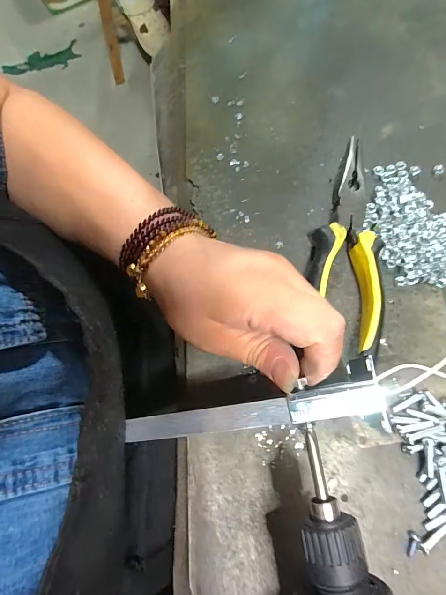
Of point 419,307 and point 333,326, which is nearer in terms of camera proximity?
point 333,326

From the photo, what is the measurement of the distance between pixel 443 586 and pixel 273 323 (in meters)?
0.20

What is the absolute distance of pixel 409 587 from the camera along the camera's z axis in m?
0.21

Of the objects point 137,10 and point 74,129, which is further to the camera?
point 137,10

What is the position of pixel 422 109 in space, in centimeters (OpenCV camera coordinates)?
(17.6, -16.6, 30.5)

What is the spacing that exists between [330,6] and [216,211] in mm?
257

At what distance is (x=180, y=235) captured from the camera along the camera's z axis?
21.2 centimetres

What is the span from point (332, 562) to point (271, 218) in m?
0.23

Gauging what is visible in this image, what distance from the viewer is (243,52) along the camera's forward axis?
329 mm

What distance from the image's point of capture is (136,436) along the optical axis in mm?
199

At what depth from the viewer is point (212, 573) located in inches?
8.46

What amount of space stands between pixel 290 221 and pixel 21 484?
24.2 centimetres

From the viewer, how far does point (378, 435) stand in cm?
23.3

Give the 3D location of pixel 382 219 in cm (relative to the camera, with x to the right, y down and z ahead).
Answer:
(12.5, -6.2, 27.3)

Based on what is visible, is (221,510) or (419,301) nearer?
(221,510)

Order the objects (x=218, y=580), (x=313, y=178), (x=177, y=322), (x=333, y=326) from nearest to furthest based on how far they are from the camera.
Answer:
1. (x=333, y=326)
2. (x=177, y=322)
3. (x=218, y=580)
4. (x=313, y=178)

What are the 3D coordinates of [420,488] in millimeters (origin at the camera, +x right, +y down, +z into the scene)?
(129, 124, 225)

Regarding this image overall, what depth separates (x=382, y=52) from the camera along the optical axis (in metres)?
0.32

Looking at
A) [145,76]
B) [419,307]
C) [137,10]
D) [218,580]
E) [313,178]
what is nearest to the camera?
[218,580]

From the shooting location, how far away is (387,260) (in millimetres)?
267

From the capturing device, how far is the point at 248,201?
0.946 ft

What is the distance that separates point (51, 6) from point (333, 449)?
6.070ft

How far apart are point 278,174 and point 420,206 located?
11.6cm
